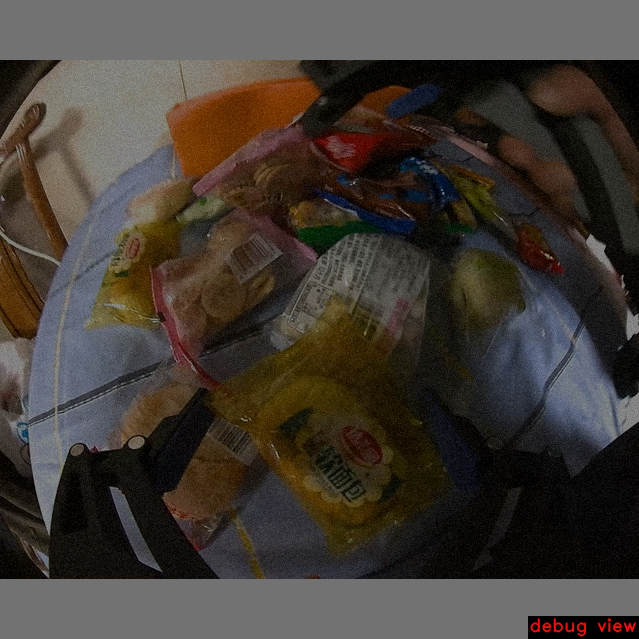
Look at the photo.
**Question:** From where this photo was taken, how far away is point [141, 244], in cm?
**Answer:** 15.4

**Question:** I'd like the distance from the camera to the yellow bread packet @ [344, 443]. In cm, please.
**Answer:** 8.2

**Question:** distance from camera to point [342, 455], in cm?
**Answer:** 8.0

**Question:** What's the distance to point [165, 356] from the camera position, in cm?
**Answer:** 13.7

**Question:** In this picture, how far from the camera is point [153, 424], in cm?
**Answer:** 9.4

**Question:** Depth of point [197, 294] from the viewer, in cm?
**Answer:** 13.0

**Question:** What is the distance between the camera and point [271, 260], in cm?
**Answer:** 14.6

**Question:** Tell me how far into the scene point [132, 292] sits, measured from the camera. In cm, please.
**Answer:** 13.5

